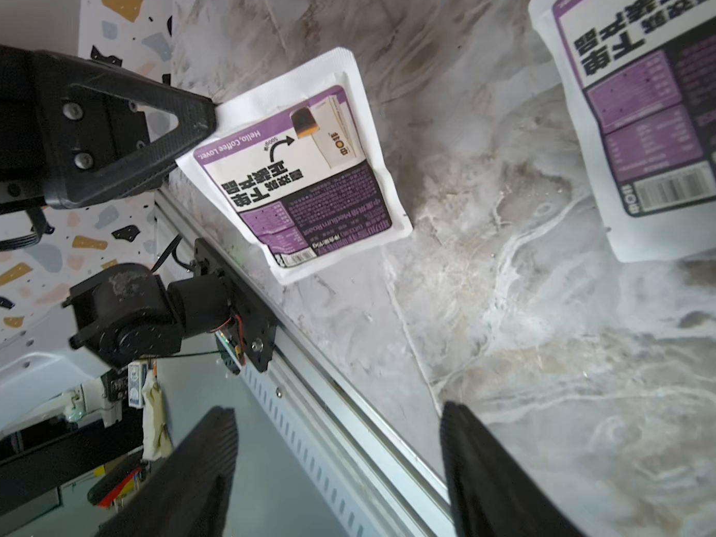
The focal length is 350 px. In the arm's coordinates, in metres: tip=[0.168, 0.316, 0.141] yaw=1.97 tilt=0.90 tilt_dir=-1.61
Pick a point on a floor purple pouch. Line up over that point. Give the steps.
Floor purple pouch: pixel (710, 78)
Where the gripper would land: (528, 311)
Gap right in the image ~ 0.056 m
Gap up in the image ~ 0.095 m
Image right, in the arm's axes = (cos(yaw), sin(yaw)) = (cos(1.97), sin(1.97)) = (-0.389, 0.921)
Image up, in the arm's axes = (-sin(yaw), cos(yaw)) = (-0.921, -0.389)
Move = gap right * image right + gap up * image up = 0.056 * (-0.389, 0.921) + 0.095 * (-0.921, -0.389) = (-0.109, 0.015) m
New position = tip + move = (0.168, 0.316) + (-0.109, 0.015) = (0.059, 0.331) m
Length of the move = sqrt((-0.109)**2 + 0.015**2) = 0.110 m
Lined up to begin with (within 0.02 m)? 0.110 >= 0.02, so no
